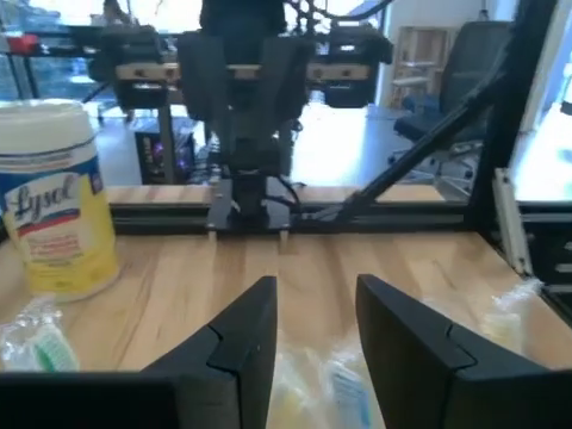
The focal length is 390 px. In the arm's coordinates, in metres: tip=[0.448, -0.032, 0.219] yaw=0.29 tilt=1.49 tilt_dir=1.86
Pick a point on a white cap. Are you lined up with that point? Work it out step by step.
White cap: pixel (29, 126)
Where the gripper would land if it went straight down: below the picture
Error right in the picture ≈ -0.258 m
Error up in the picture ≈ 0.277 m
Picture right, in the arm's axes = (cos(yaw), sin(yaw)) = (cos(0.29), sin(0.29)) = (0.958, 0.286)
Picture up, in the arm's axes = (-sin(yaw), cos(yaw)) = (-0.286, 0.958)
Move = error right × picture right + error up × picture up = -0.258 × (0.958, 0.286) + 0.277 × (-0.286, 0.958) = (-0.326, 0.192) m
Goal = tip + move = (0.448, -0.032) + (-0.326, 0.192) = (0.122, 0.160) m
Length of the move = √((-0.326)² + 0.192²) = 0.378 m
Lined up (within 0.02 m)? 0.378 ≥ 0.02, so no
